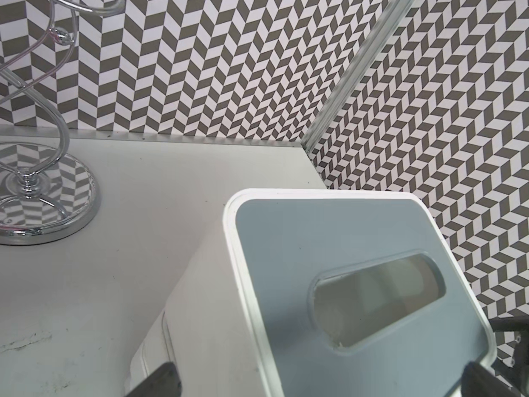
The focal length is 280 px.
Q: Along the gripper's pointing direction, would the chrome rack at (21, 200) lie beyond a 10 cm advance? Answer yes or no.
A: Yes.
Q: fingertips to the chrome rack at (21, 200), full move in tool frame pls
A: 356 mm to the left, 70 mm down and 262 mm forward.
